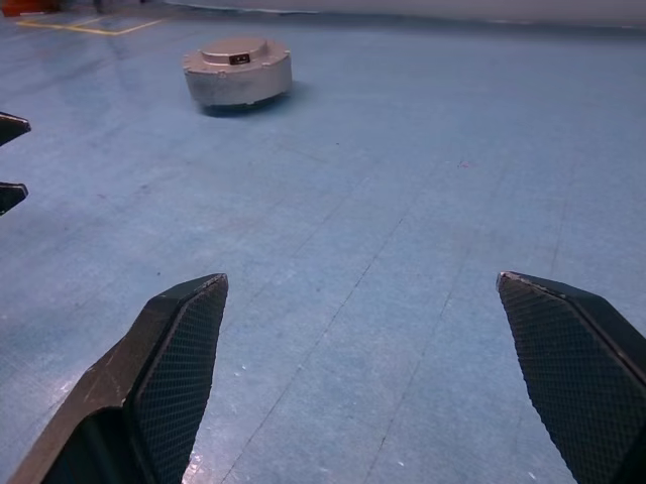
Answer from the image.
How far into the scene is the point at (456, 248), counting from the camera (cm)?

About 22.9 cm

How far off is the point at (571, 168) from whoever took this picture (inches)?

About 11.2 in

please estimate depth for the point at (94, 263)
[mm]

About 243 mm

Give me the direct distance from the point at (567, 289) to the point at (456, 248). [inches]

About 5.7 in

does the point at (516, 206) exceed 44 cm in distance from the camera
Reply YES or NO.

NO

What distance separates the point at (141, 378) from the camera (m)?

About 0.063 m

